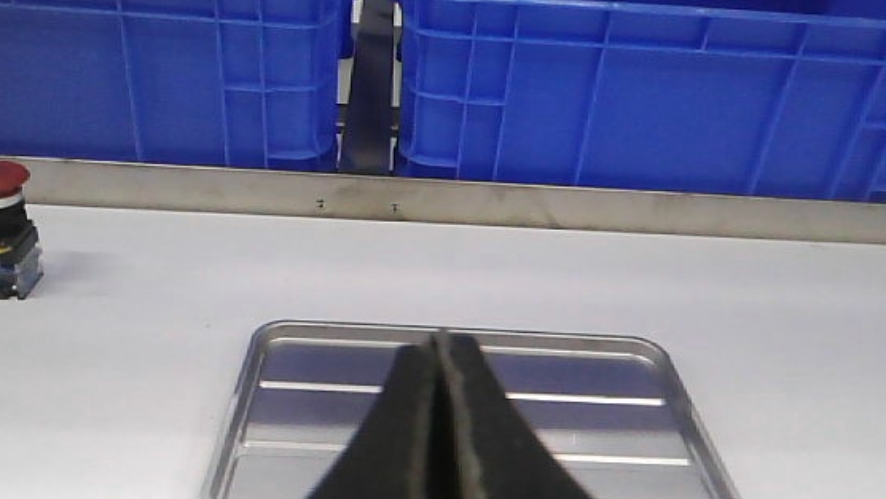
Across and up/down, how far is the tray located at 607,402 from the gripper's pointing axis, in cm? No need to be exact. Move the gripper 9 cm to the right and 19 cm down.
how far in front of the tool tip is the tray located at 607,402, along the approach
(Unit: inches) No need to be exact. Roughly 10 in.
